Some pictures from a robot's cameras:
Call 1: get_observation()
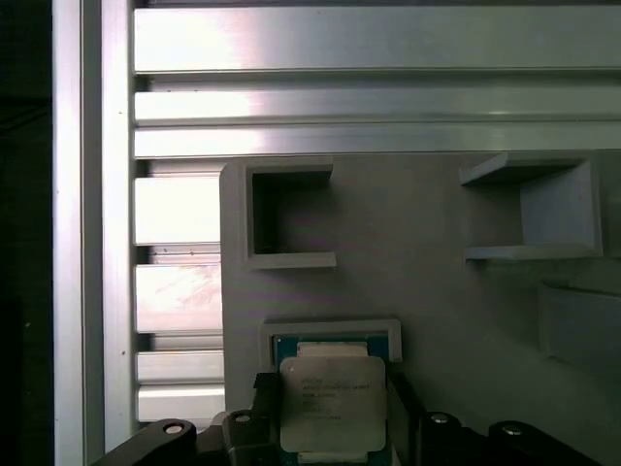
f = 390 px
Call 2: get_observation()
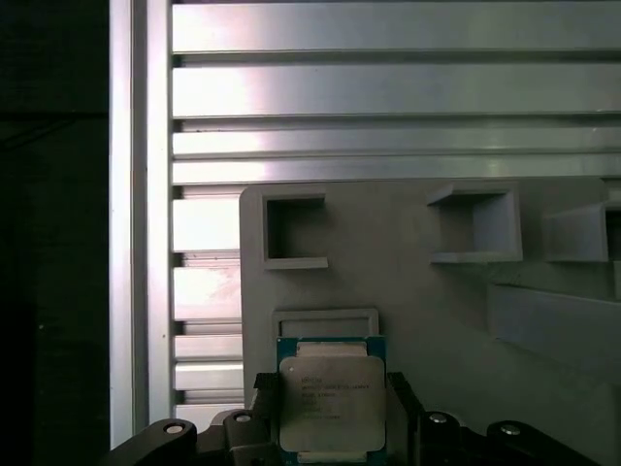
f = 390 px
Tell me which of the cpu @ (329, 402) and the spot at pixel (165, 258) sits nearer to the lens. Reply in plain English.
Depth-wise, of the cpu @ (329, 402) and the spot at pixel (165, 258), the nearer is the cpu @ (329, 402).
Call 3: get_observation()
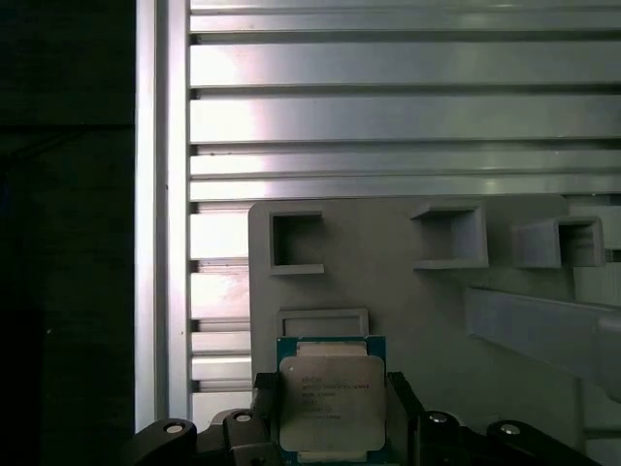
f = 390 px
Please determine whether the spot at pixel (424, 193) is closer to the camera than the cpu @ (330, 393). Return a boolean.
false
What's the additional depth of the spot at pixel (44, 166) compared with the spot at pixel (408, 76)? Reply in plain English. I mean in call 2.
The spot at pixel (44, 166) sits deeper in the scene than the spot at pixel (408, 76), by 0.841 metres.
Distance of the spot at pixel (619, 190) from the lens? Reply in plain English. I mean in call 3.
The picture puts the spot at pixel (619, 190) at a depth of 0.268 metres.
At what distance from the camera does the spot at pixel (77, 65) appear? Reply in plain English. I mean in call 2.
The depth at the spot at pixel (77, 65) is 1.089 metres.
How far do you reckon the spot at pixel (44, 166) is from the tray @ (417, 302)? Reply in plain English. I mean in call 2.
As the crow flies, the spot at pixel (44, 166) to the tray @ (417, 302) is 1.199 metres.
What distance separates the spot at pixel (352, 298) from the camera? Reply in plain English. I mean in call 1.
The range from the camera to the spot at pixel (352, 298) is 0.171 metres.
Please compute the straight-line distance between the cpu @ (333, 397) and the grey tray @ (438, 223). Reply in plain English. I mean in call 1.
Measured point to point, the cpu @ (333, 397) and the grey tray @ (438, 223) are 0.087 metres apart.
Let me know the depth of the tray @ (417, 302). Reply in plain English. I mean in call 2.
The distance from the camera to the tray @ (417, 302) is 0.221 metres.
